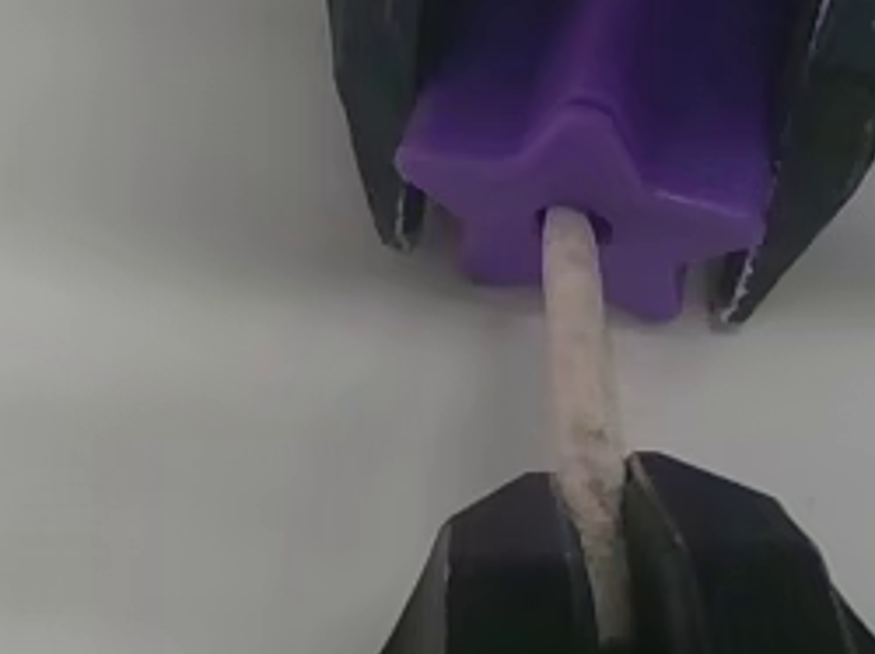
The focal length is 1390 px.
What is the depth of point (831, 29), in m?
0.115
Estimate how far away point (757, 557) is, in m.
0.077
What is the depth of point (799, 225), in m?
0.125
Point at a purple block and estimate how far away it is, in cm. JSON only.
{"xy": [600, 85], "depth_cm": 11.6}
